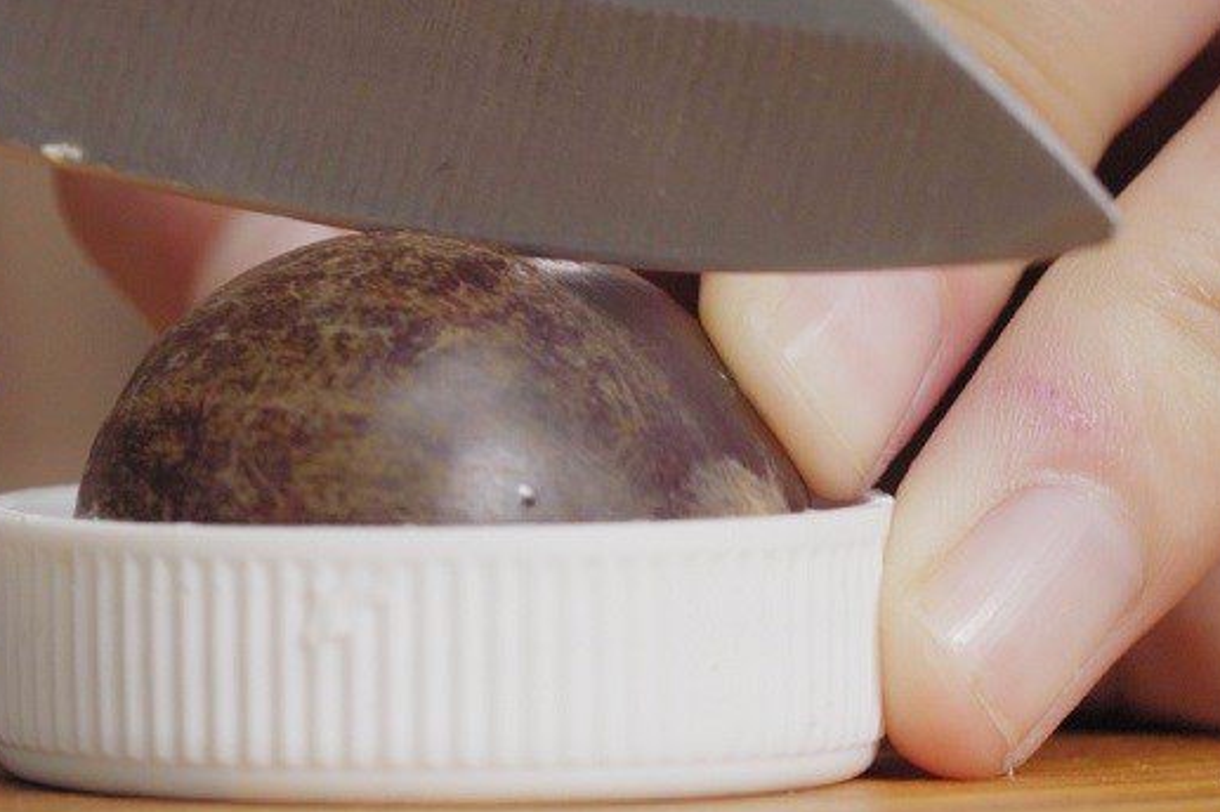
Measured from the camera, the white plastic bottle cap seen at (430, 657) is 6.9 inches away.
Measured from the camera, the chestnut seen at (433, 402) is 7.0 inches away.
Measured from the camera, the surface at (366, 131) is 6.8 inches away.
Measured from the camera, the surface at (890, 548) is 7.6 inches away.
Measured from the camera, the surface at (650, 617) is 6.9 inches away.
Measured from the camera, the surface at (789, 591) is 7.1 inches away.
